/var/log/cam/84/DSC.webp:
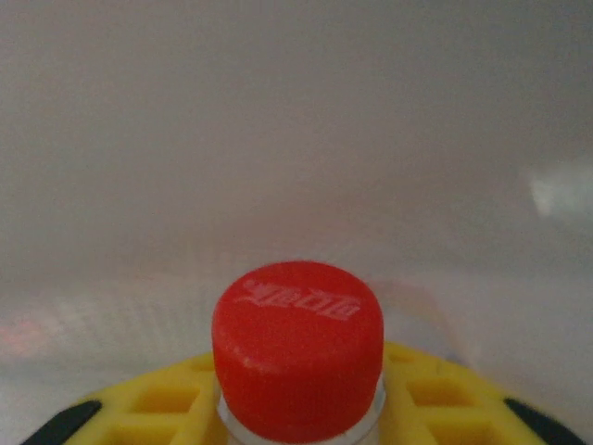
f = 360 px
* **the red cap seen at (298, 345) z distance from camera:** 6 cm.
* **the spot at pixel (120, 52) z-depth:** 27 cm.
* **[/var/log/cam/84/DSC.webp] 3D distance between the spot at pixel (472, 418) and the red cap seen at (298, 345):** 3 cm.
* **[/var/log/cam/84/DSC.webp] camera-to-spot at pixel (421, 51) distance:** 23 cm.
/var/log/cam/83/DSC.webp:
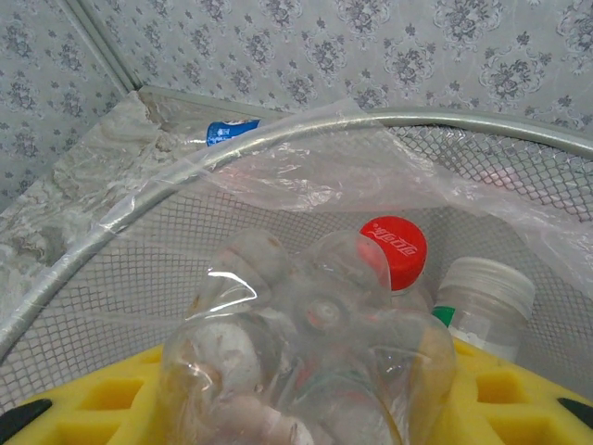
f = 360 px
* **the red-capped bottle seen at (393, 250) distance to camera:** 14 cm.
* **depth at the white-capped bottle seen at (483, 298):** 12 cm.
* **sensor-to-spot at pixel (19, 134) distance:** 64 cm.
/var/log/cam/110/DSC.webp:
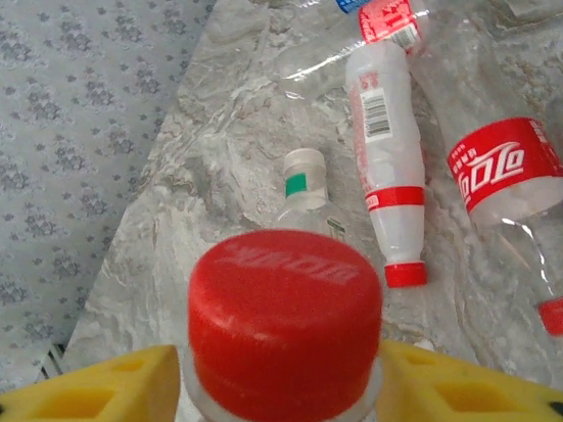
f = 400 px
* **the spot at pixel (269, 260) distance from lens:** 8 cm.
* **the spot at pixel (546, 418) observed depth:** 6 cm.
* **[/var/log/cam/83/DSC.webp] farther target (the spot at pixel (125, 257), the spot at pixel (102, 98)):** The spot at pixel (102, 98).
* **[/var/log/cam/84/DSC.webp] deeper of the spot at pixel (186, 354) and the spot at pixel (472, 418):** The spot at pixel (186, 354).
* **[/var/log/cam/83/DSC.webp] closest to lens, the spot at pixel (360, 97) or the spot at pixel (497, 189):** The spot at pixel (497, 189).
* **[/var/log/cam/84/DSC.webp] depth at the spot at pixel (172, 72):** 29 cm.
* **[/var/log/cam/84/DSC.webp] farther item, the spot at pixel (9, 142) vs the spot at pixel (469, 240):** The spot at pixel (9, 142).
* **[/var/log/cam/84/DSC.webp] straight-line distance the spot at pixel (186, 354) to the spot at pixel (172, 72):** 22 cm.
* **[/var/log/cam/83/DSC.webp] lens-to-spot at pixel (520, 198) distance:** 13 cm.
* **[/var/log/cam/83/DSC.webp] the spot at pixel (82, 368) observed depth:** 14 cm.
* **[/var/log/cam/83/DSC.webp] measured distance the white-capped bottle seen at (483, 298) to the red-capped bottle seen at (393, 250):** 4 cm.
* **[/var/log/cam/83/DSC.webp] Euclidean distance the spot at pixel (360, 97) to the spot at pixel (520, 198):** 43 cm.
